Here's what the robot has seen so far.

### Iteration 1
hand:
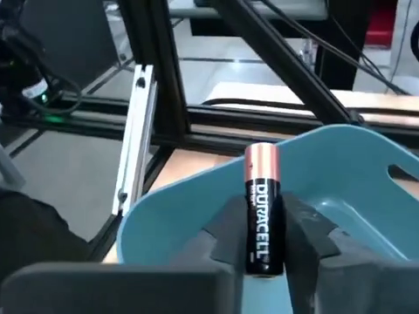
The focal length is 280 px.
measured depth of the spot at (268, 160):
10 cm
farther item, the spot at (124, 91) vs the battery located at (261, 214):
the spot at (124, 91)
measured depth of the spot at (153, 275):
4 cm

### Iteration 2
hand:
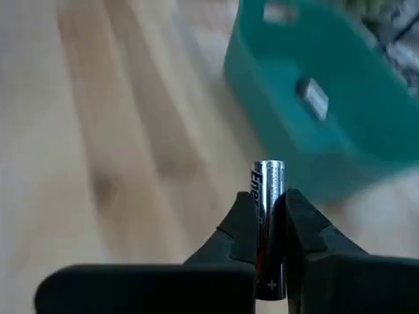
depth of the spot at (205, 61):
30 cm
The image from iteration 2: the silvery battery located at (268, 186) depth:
10 cm
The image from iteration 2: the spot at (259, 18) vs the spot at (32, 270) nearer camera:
the spot at (32, 270)
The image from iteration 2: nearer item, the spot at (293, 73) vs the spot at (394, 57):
the spot at (293, 73)
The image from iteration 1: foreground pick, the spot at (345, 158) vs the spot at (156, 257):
the spot at (156, 257)
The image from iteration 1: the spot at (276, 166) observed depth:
10 cm
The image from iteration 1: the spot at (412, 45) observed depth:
91 cm
